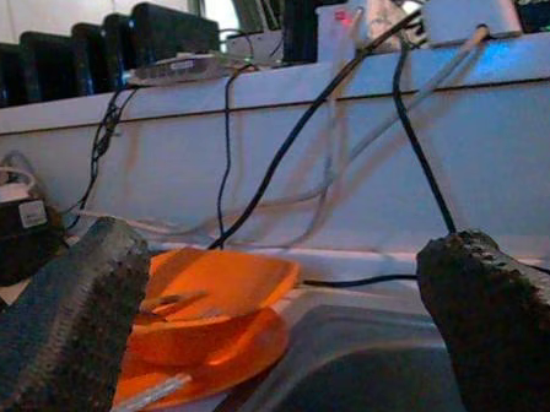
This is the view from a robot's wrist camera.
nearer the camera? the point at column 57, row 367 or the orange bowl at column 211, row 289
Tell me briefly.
It's the point at column 57, row 367.
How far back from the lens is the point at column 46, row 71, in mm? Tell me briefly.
Somewhere near 738 millimetres.
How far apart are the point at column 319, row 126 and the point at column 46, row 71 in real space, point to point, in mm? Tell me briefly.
Approximately 482 millimetres.
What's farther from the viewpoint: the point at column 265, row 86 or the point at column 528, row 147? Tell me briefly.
I think the point at column 265, row 86.
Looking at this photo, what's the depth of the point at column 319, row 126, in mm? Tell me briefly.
492 millimetres, roughly.
